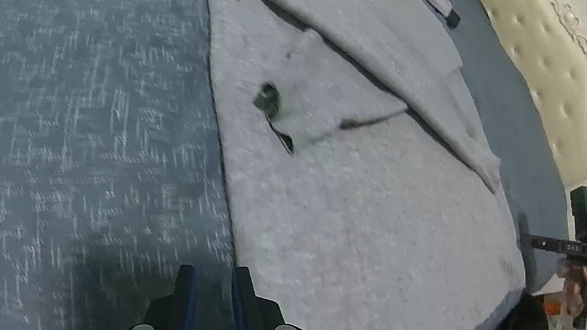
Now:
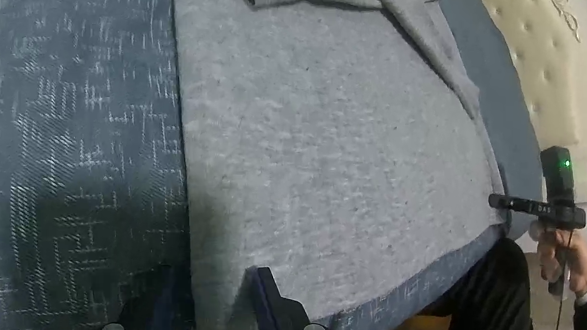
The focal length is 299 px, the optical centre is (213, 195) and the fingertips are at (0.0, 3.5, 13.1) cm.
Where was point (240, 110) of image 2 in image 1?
[283, 270]
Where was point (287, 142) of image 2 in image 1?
[318, 285]
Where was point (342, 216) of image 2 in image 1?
out of view
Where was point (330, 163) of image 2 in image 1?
[352, 296]
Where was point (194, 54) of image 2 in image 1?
[246, 226]
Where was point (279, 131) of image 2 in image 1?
[312, 278]
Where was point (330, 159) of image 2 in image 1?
[353, 292]
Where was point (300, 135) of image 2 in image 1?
[328, 276]
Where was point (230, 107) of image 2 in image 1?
[276, 270]
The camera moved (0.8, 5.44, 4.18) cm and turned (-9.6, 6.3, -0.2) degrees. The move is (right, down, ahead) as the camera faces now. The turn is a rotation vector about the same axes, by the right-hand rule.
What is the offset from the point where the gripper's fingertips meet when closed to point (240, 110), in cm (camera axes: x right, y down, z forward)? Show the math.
In image 1: (283, 270)
Lens distortion: small
With the camera's turn undone = (283, 270) rotated by (9.6, -6.3, 0.2) degrees = (247, 218)
Shift in y = 218 - 110 = 108 px
Pixels from centre = 218 - 195 = 23 px
Depth = (focal length * move down - pixels from centre * move ahead) / shift = (299 * 5.44 - 23 * 4.18) / 108 = (1626.56 - 96.14) / 108 = 1530.42 / 108 = 14.2 cm
Right of the camera ~ 1.3 cm
Down from the camera ~ -4.2 cm
Offset = (right, down, depth) - fingertips = (1.3, -4.2, 14.2) - (0.0, 3.5, 13.1) = (1.3, -7.7, 1.1) cm
Would the fingertips close on that exact spot? no
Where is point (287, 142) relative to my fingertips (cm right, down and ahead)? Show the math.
In image 1: (318, 285)
Lens distortion: too large to triangulate
Estimated depth ~ 15.2 cm
Right of the camera ~ 3.9 cm
Down from the camera ~ -2.8 cm
Offset = (right, down, depth) - fingertips = (3.9, -2.8, 15.2) - (0.0, 3.5, 13.1) = (3.9, -6.3, 2.1) cm
Would the fingertips close on that exact spot? no
